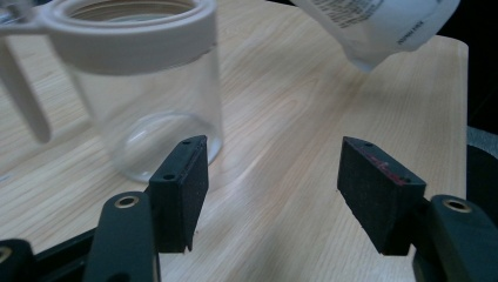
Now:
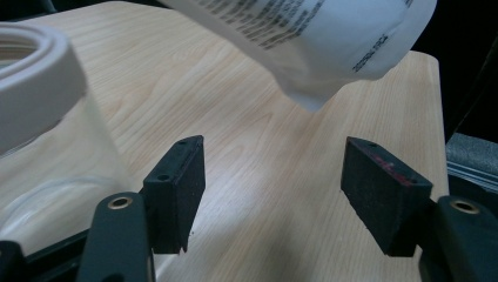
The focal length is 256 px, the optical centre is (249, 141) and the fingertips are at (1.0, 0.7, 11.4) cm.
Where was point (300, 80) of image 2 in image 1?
[361, 50]
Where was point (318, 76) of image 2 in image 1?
[373, 47]
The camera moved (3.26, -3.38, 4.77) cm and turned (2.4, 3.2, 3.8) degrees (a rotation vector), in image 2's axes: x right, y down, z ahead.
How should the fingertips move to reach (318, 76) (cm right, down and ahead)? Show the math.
Same point in image 1: (373, 47)
Lens distortion: small
Corrected for the turn = (373, 47) rotated by (-2.4, -3.2, -3.8) degrees = (348, 54)
Parallax in x = 348 − 318 = 30 px
Pixels from centre = 348 − 249 = 99 px
Depth = (focal length × move right − pixels from centre × move ahead) / parallax = (256 × 3.26 − 99 × 4.77) / 30 = (834.56 − 472.23) / 30 = 362.33 / 30 = 12.1 cm
Right of the camera = (x − centre x) × depth / focal length = (318 − 249) × 12.1 / 256 = 3.3 cm
Down from the camera = (y − centre y) × depth / focal length = (76 − 141) × 12.1 / 256 = -3.1 cm
Offset = (right, down, depth) − fingertips = (3.3, -3.1, 12.1) − (1.0, 0.7, 11.4) = (2.3, -3.8, 0.7) cm
Would closing now pinch that exact spot? no
